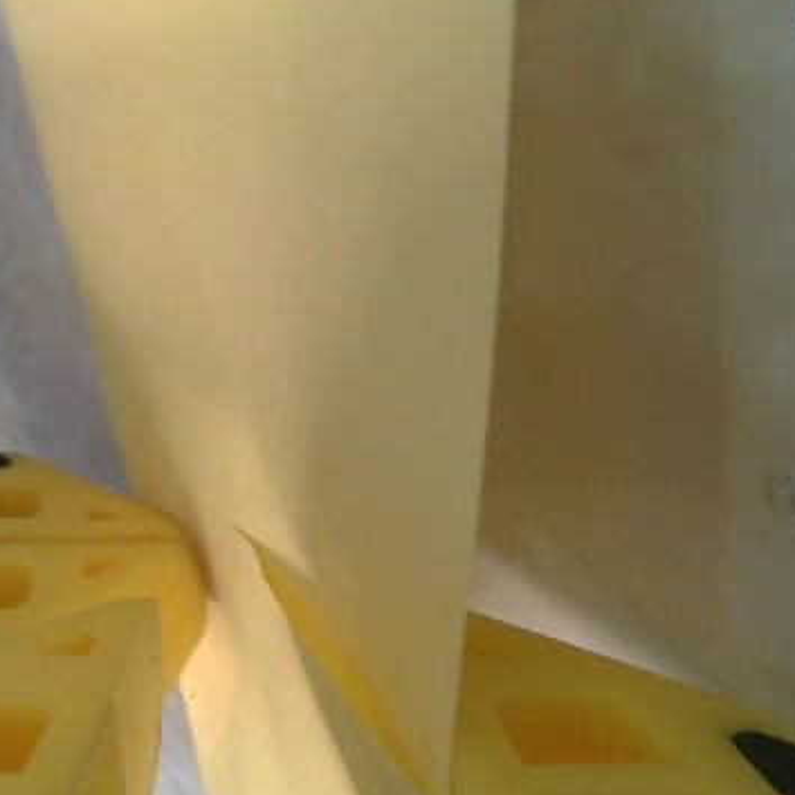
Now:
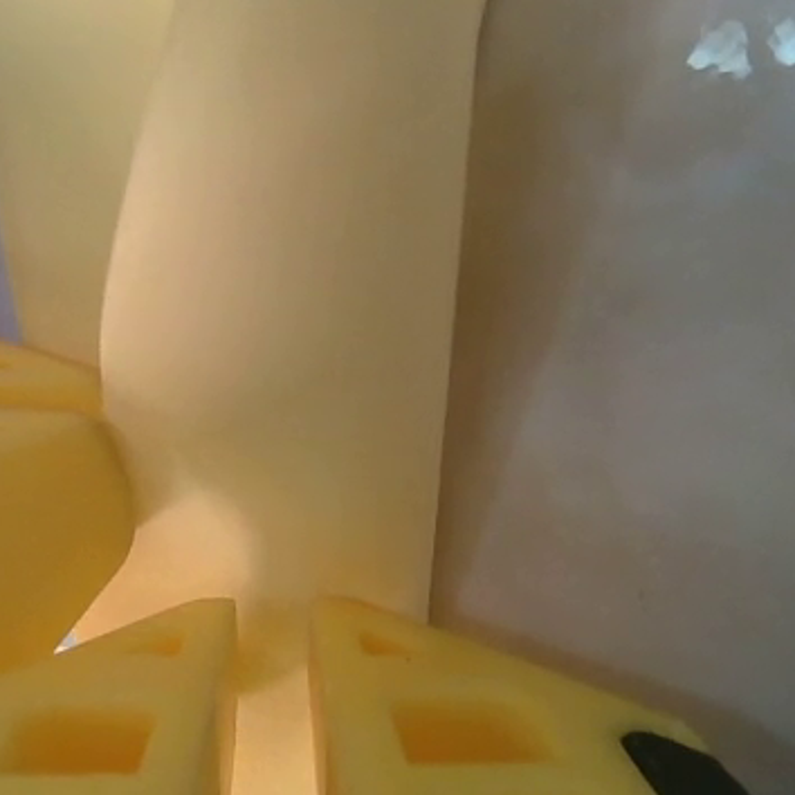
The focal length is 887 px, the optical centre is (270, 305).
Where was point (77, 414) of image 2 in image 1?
moved
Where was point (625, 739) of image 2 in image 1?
on the gripper
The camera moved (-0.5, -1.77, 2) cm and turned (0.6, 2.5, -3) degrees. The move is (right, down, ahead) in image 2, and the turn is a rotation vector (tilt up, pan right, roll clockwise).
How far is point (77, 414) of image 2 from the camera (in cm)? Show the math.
Match in image 1: it moved, so can't triangulate
Depth by eye ≈ 9.4 cm
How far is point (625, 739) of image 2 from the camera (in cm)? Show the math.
Match in image 1: it moves with the camera, so can't triangulate
Depth by eye ≈ 6.2 cm
